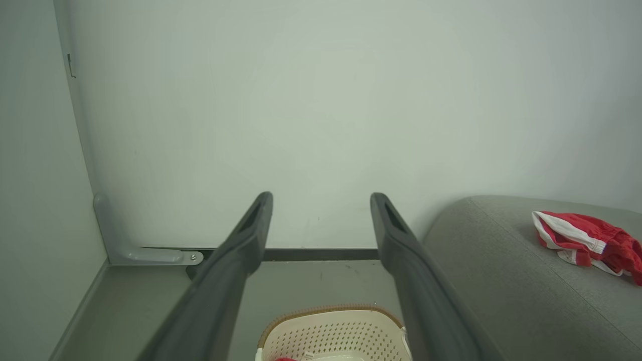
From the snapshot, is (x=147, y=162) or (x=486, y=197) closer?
(x=147, y=162)

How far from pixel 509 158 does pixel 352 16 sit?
63.6cm

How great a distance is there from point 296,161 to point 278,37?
0.859ft

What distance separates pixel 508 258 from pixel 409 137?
0.369 metres

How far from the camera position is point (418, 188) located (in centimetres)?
72.2

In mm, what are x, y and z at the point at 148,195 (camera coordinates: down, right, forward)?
(10, -409, 555)

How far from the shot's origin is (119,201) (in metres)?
0.547

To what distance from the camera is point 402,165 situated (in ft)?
2.188

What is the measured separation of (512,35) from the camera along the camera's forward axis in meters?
0.531

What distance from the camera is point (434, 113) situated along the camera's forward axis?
0.601m

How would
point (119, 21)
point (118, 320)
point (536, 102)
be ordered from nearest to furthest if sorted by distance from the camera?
point (119, 21), point (118, 320), point (536, 102)

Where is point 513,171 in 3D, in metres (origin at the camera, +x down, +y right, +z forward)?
(-0.063, 0.617, 0.765)

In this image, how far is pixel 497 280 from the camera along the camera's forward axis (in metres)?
0.554

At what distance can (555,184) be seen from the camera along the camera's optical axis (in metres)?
0.843

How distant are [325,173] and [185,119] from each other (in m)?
0.338

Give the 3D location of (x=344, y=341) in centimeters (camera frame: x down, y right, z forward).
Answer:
(34.6, 5.0, 54.9)

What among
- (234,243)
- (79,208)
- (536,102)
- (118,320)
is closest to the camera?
(234,243)

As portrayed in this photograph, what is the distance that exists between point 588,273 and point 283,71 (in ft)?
2.435

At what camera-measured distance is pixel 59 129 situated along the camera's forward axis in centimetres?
37.1

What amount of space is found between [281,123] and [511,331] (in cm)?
68.8

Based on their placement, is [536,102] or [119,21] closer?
[119,21]

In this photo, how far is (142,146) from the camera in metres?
0.496
